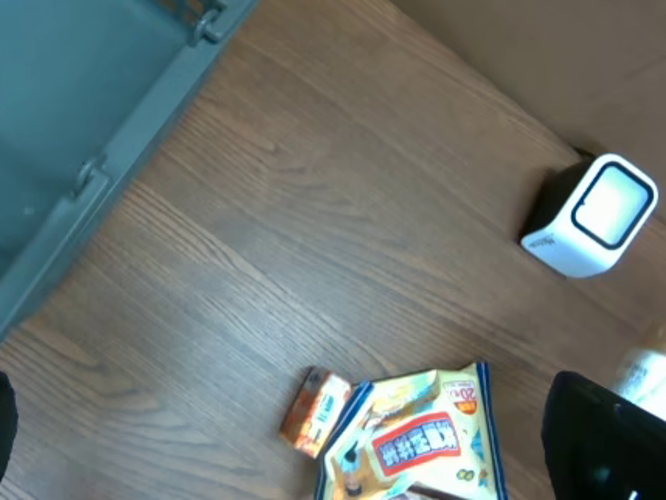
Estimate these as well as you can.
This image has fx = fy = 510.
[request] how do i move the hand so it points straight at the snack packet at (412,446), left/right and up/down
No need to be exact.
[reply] right: 13 cm / down: 33 cm
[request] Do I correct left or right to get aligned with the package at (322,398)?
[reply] right
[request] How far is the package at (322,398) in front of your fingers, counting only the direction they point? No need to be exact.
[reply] 29 cm
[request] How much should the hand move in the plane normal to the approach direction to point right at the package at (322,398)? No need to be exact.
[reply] right: 5 cm / down: 29 cm
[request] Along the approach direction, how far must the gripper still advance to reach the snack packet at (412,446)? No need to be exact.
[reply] 27 cm
